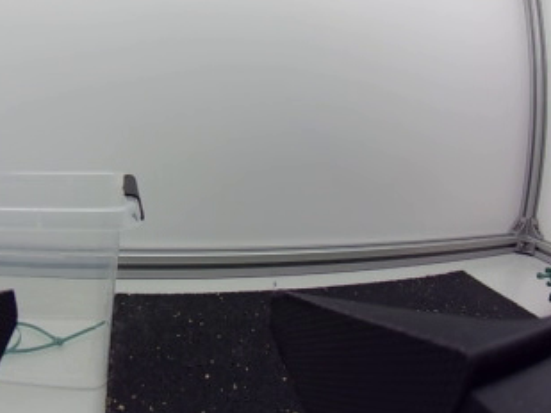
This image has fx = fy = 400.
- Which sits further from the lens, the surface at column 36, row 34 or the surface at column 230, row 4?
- Looks like the surface at column 230, row 4.
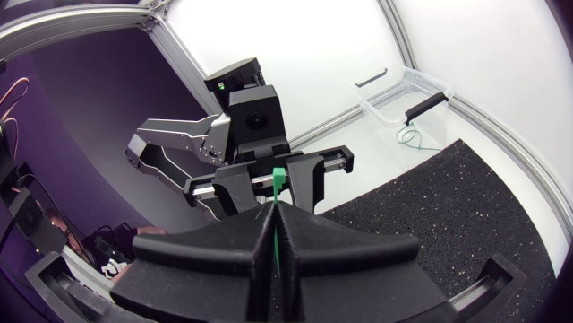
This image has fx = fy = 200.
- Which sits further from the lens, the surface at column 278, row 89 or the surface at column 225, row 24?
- Looks like the surface at column 278, row 89.
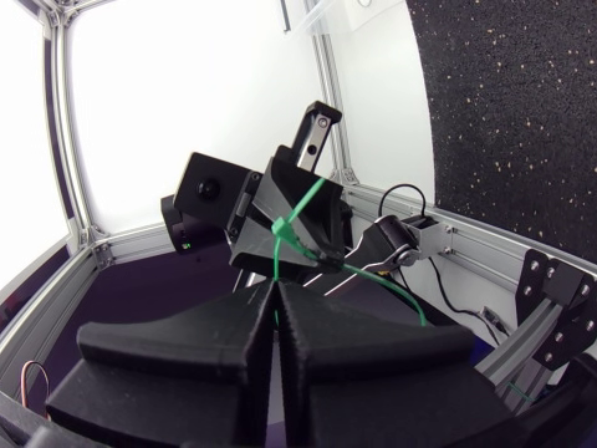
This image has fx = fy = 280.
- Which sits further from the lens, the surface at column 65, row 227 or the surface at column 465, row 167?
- Looks like the surface at column 65, row 227.
